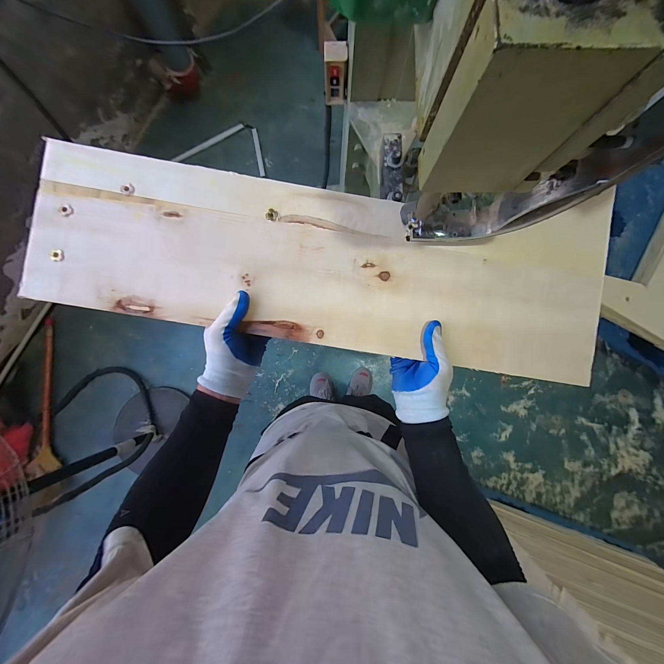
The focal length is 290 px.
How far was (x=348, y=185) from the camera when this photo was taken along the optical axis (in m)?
0.96

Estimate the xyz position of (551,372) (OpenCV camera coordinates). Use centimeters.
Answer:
(32.1, 5.9, 42.6)

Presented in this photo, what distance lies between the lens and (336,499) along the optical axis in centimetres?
29.6

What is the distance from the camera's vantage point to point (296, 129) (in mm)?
1487

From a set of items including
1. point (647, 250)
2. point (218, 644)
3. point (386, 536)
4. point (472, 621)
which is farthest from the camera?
point (647, 250)

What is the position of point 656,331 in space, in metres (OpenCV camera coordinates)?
(1.356, -0.001, 1.219)

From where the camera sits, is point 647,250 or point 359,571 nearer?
point 359,571

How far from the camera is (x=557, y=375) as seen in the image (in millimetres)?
427

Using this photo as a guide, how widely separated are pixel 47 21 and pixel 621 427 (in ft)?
9.21

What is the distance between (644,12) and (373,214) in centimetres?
29.2

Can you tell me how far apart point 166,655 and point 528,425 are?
162.0cm

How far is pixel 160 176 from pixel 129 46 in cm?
149.1

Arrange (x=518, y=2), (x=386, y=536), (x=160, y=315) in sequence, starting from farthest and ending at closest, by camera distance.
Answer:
(x=160, y=315), (x=386, y=536), (x=518, y=2)

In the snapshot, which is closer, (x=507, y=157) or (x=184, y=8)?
(x=507, y=157)

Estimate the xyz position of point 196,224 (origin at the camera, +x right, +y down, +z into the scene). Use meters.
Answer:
(-0.190, -0.151, 0.410)

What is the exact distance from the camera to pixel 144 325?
1396 millimetres

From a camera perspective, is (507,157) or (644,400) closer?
(507,157)

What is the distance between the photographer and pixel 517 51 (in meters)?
0.14

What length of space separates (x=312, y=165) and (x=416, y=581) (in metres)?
1.70

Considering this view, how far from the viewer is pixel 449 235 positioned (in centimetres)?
39.7

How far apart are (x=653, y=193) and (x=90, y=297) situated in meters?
2.19

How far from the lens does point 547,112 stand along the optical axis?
0.574 feet

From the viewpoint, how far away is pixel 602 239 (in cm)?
42.9
